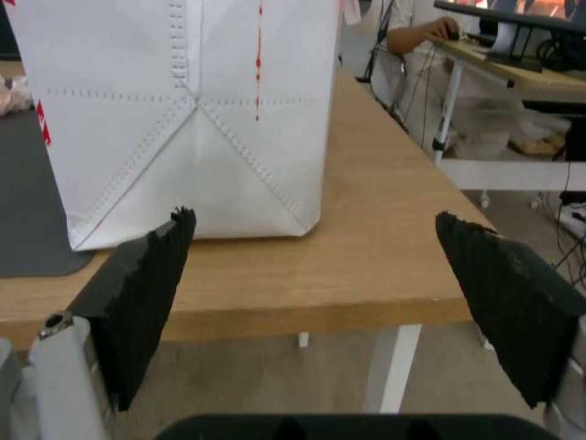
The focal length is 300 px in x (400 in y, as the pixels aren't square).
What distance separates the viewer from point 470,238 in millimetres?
106

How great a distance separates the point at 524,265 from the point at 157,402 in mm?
1100

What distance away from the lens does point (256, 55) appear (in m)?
0.200

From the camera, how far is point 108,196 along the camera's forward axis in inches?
8.86

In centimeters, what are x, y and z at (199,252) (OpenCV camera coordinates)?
(-8.5, 2.2, 26.6)

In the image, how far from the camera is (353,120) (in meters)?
0.526

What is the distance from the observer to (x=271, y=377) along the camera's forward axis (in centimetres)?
106.0

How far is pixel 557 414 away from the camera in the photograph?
0.075m

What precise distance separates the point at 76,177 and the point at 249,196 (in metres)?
0.127

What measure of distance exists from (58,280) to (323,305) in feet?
0.701

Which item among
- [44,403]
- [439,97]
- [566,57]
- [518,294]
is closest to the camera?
[44,403]

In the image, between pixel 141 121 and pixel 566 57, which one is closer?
pixel 141 121

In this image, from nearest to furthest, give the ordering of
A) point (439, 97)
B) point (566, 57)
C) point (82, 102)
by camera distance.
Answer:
1. point (82, 102)
2. point (566, 57)
3. point (439, 97)

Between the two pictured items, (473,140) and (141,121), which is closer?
(141,121)

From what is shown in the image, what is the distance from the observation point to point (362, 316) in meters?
0.249

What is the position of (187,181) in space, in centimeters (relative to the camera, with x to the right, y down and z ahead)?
(-8.2, -2.2, 22.8)

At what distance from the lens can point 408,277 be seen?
270mm

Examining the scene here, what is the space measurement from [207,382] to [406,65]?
156.2 cm

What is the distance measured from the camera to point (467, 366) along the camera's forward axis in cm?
119.2

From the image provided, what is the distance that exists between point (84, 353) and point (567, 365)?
0.383 ft

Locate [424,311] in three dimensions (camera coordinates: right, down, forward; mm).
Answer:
(113, 60, 257)

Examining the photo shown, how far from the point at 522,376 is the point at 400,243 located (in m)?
0.224
